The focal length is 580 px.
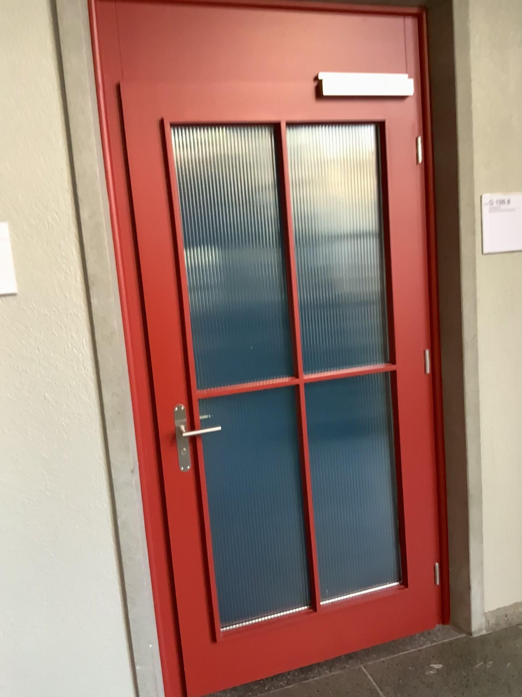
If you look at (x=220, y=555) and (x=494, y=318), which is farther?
(x=494, y=318)

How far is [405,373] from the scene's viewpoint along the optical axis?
221 centimetres

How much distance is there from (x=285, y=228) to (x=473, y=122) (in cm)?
79

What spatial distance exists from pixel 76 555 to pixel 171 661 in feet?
1.86

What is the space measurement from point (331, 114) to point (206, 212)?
3.28 ft

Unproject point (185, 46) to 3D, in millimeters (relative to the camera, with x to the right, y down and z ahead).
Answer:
(-246, -953, 1859)

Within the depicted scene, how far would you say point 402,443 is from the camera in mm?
2244

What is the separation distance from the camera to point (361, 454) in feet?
7.18

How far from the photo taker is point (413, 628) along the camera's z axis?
92.8 inches

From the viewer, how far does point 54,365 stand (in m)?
1.77

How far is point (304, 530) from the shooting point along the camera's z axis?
7.05 ft

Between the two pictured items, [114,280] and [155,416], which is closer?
[114,280]

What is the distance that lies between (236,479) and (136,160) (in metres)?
1.12

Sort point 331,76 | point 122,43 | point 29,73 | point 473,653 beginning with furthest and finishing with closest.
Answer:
1. point 473,653
2. point 331,76
3. point 122,43
4. point 29,73

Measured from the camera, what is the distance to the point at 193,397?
195 centimetres

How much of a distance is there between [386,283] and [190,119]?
877 millimetres

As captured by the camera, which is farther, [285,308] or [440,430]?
[440,430]

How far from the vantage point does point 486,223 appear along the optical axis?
2174 mm

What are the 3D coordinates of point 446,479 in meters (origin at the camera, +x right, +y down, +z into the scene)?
(0.73, 0.52, 2.31)

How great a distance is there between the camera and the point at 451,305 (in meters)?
2.16

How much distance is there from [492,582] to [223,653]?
1121 mm

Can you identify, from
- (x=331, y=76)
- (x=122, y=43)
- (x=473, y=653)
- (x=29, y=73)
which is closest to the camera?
(x=29, y=73)

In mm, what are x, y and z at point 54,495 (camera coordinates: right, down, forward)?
(-644, 462, 1812)
